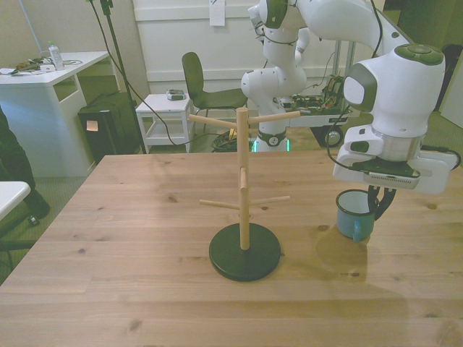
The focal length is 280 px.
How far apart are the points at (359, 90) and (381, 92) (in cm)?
4.3
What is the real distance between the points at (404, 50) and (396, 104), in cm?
7.9
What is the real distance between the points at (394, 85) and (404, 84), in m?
0.01
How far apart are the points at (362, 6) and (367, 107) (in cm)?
25.1
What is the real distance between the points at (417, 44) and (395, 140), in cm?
15.2
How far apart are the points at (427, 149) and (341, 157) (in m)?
0.14
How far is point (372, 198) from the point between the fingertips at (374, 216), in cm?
5.9
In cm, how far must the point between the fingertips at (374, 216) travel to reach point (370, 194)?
6.8
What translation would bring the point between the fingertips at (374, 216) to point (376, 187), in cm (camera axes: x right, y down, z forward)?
-2.2, -6.6, -5.1
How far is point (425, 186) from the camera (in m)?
0.52
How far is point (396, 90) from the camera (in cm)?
43.8
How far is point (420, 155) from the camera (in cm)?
50.1
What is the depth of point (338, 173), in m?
0.58
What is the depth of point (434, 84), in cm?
41.8
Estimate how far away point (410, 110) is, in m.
0.44
